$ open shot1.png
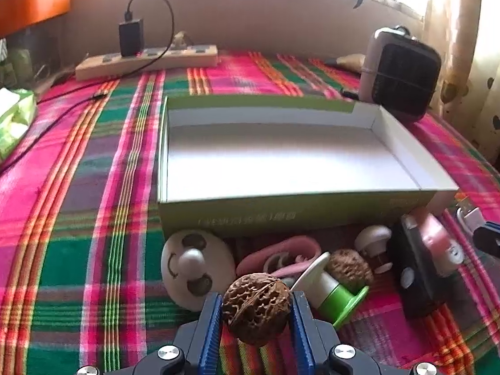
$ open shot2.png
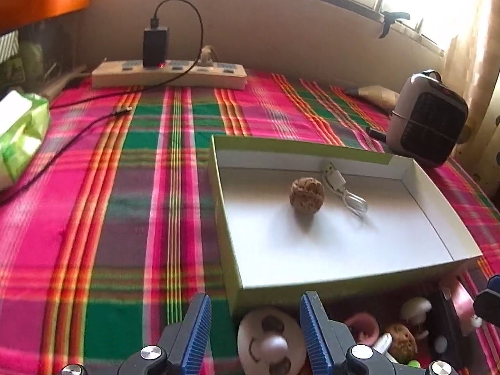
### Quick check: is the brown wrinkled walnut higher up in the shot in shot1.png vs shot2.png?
no

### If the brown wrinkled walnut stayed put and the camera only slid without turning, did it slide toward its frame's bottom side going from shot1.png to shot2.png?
yes

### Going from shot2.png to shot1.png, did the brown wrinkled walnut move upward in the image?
no

